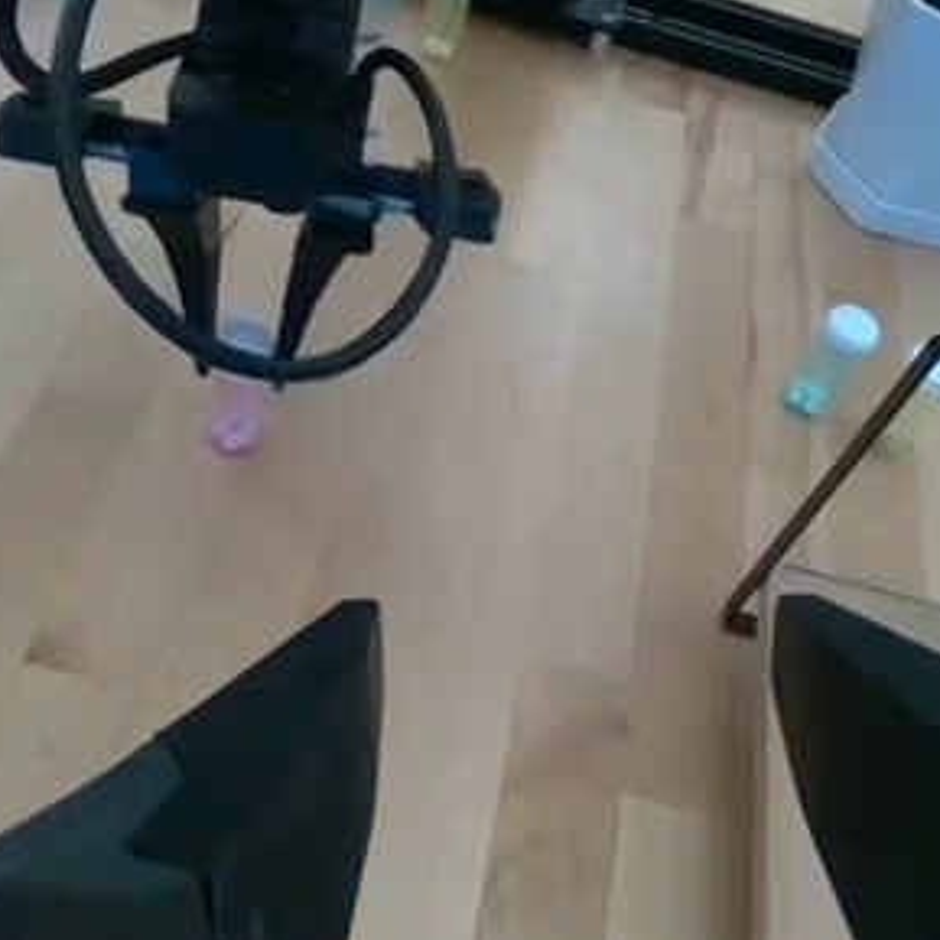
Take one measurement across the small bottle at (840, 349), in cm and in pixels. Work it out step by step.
Real size ~ 6.5 cm
Endpoints: (805, 415), (863, 309)
Size in pixels = sqrt((863 - 805)**2 + (415 - 309)**2) = 121 px
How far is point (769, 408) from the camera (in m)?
0.56
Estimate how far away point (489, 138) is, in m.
0.65
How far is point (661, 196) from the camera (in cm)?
65.1
